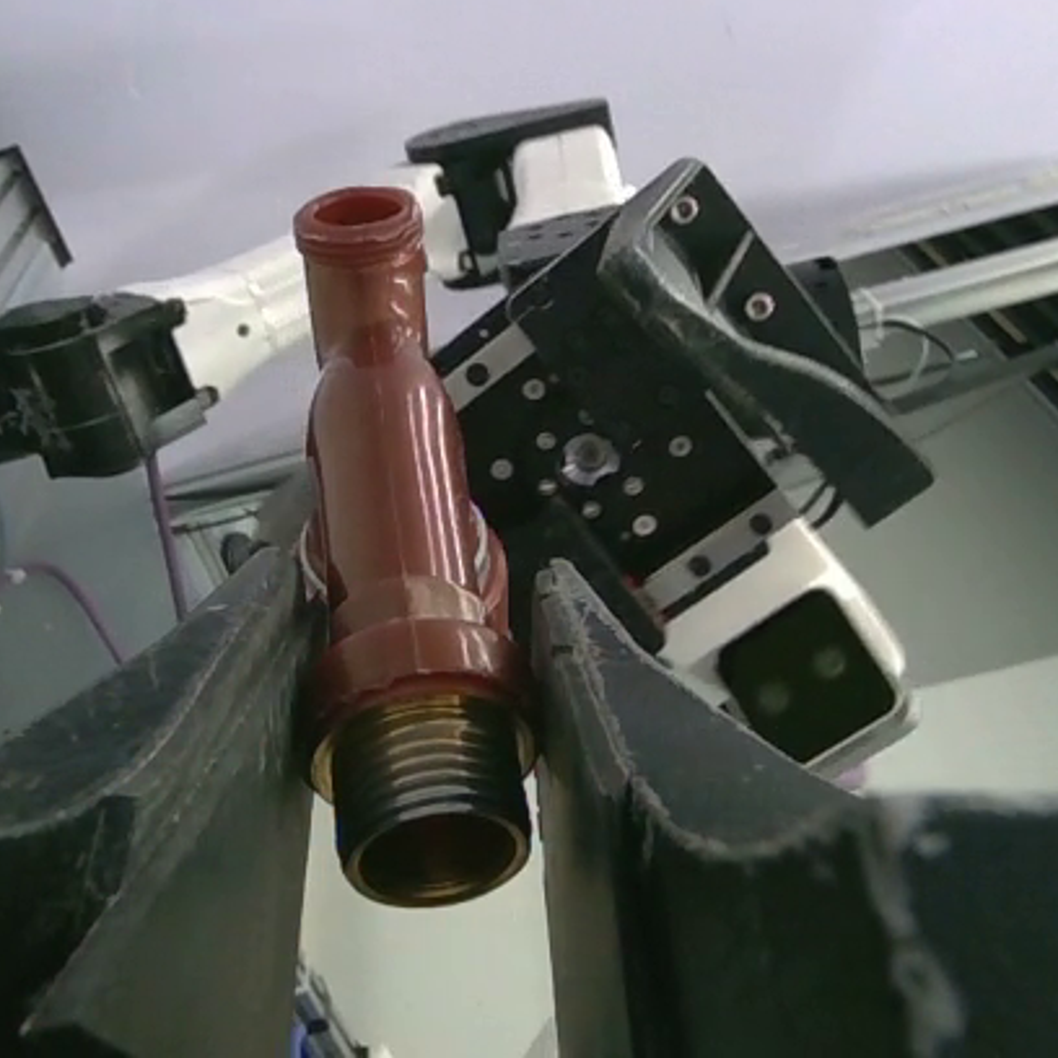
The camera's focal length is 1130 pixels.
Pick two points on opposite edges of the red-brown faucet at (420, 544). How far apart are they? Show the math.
Actual size ≈ 2.5 cm
Opposite edges: (304, 551), (496, 541)
Apparent size = √((496 − 304)² + (551 − 541)²) = 192 px
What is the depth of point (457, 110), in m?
0.841
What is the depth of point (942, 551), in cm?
359.2
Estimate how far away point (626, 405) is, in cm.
29.4
